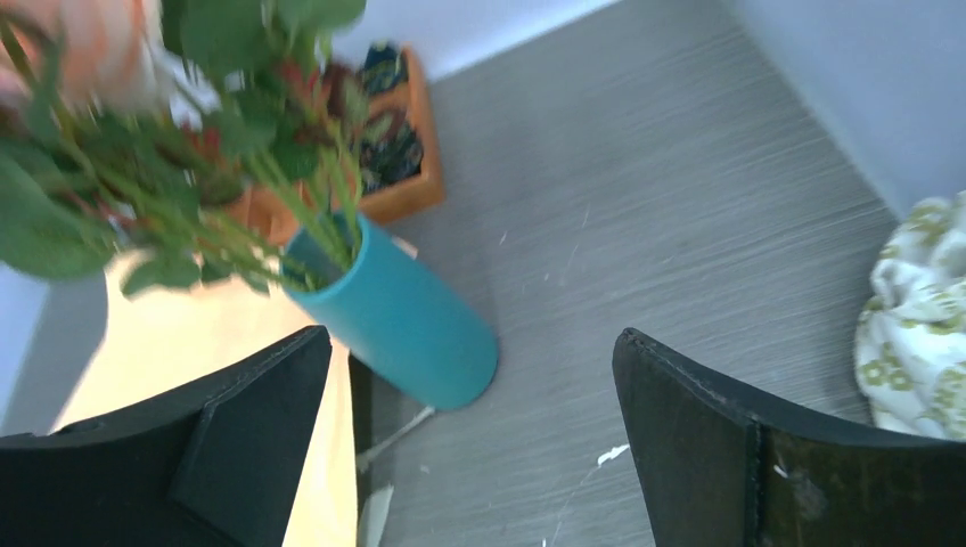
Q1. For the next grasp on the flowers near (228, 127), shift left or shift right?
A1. left

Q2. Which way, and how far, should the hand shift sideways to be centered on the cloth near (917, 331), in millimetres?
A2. 259 mm to the right

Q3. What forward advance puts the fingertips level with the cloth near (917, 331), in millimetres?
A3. 76 mm

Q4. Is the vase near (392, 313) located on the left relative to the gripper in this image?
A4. yes

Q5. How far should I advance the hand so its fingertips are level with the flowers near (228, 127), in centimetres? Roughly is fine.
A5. 13 cm

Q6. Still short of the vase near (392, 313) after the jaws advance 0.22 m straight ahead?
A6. no

